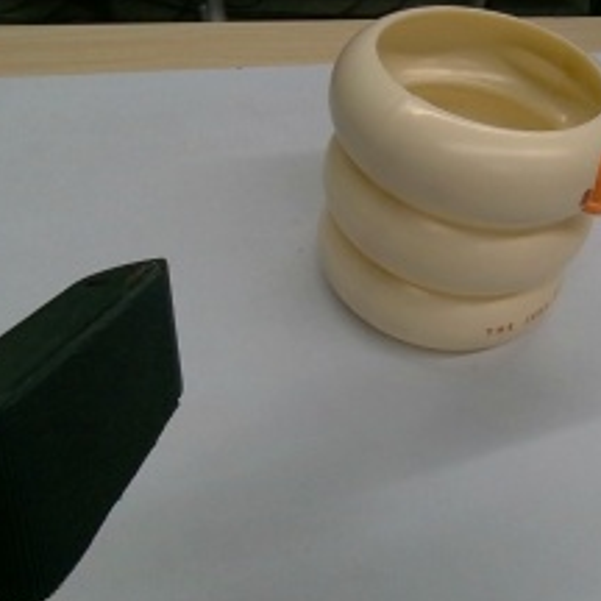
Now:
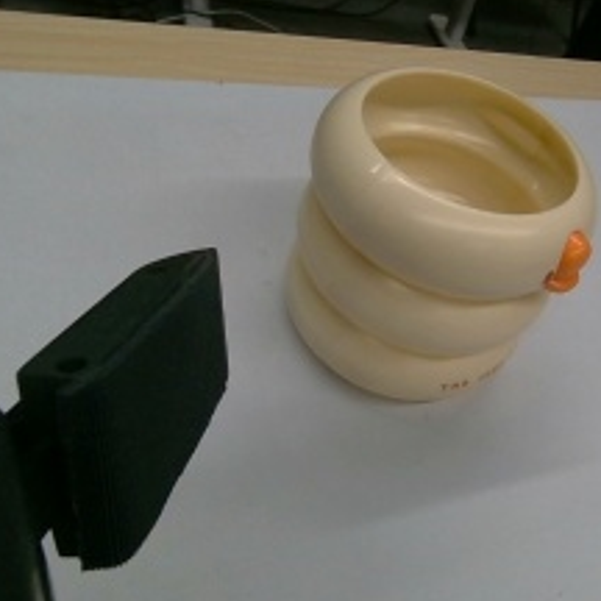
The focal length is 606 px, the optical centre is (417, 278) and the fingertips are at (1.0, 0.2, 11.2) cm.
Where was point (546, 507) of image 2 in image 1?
out of view
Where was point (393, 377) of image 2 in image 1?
[435, 326]
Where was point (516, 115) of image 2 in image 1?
[536, 48]
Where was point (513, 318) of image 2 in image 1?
[555, 249]
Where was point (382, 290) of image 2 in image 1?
[416, 232]
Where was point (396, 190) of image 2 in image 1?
[417, 120]
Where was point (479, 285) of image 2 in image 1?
[514, 210]
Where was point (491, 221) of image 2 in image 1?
[518, 141]
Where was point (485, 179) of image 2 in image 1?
[512, 117]
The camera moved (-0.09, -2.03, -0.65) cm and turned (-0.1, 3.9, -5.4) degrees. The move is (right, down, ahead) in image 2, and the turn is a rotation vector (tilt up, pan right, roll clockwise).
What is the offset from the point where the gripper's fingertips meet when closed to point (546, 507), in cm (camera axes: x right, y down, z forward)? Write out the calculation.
Same point in image 1: out of view, so can't triangulate
Estimated depth ≈ 23.3 cm
Right of the camera = (x - centre x) × depth / focal length = (546 - 417) × 23.3 / 606 = 5.0 cm
Down from the camera = (y - centre y) × depth / focal length = (507 - 278) × 23.3 / 606 = 8.8 cm
From the fingertips = (right, down, depth) - fingertips = (5.0, 8.8, 23.3) - (1.0, 0.2, 11.2) = (4.0, 8.6, 12.1) cm
Is that point where the fingertips would close? no
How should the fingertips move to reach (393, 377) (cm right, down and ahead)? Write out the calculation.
Same point in image 1: (435, 326)
Lens distortion: small
Without the rotation = (435, 326) rotated by (0.1, -3.9, 5.4) degrees = (389, 325)
Parallax in y = 325 - 377 = -52 px
Pixels from centre = 325 - 278 = 47 px
Depth = (focal length × move down - pixels from centre × move ahead) / parallax = (606 × (-2.03) - 47 × (-0.65)) / (-52) = (-1230.18 - (-30.55)) / (-52) = -1199.63 / (-52) = 23.1 cm
Right of the camera = (x - centre x) × depth / focal length = (393 - 417) × 23.1 / 606 = -0.9 cm
Down from the camera = (y - centre y) × depth / focal length = (377 - 278) × 23.1 / 606 = 3.8 cm
From the fingertips = (right, down, depth) - fingertips = (-0.9, 3.8, 23.1) - (1.0, 0.2, 11.2) = (-1.9, 3.6, 11.9) cm
Is that point where the fingertips would close? no
